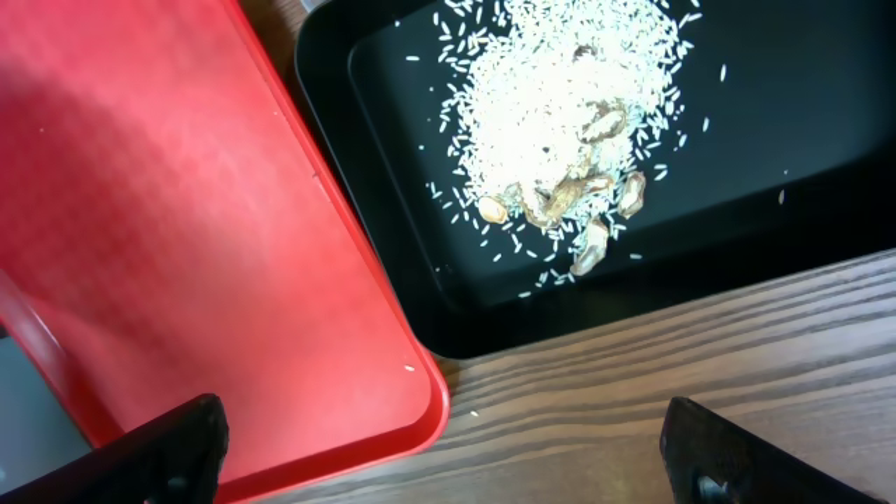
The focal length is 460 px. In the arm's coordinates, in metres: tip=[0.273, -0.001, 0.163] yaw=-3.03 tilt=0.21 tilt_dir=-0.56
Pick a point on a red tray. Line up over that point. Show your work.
Red tray: pixel (188, 259)
Going straight down, the gripper lands at: (496, 226)
Offset right in the image ≈ -0.206 m
Offset up in the image ≈ -0.034 m
Image right, in the arm's axes = (cos(yaw), sin(yaw)) = (cos(-3.03), sin(-3.03)) = (-0.994, -0.111)
Image up, in the arm's axes = (-sin(yaw), cos(yaw)) = (0.111, -0.994)
Move = offset right * image right + offset up * image up = -0.206 * (-0.994, -0.111) + (-0.034) * (0.111, -0.994) = (0.201, 0.057) m
Goal = tip + move = (0.273, -0.001) + (0.201, 0.057) = (0.474, 0.056) m
Distance to move = sqrt(0.201^2 + 0.057^2) = 0.209 m
Lined up to begin with (within 0.02 m)? 0.209 >= 0.02, so no
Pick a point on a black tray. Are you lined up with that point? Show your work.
Black tray: pixel (801, 107)
Going straight down, the gripper lands at: (496, 226)
Offset right in the image ≈ 0.140 m
Offset up in the image ≈ 0.066 m
Image right, in the arm's axes = (cos(yaw), sin(yaw)) = (cos(-3.03), sin(-3.03)) = (-0.994, -0.111)
Image up, in the arm's axes = (-sin(yaw), cos(yaw)) = (0.111, -0.994)
Move = offset right * image right + offset up * image up = 0.140 * (-0.994, -0.111) + 0.066 * (0.111, -0.994) = (-0.132, -0.081) m
Goal = tip + move = (0.273, -0.001) + (-0.132, -0.081) = (0.141, -0.082) m
Distance to move = sqrt((-0.132)^2 + (-0.081)^2) = 0.155 m
Lined up (within 0.02 m)? 0.155 >= 0.02, so no
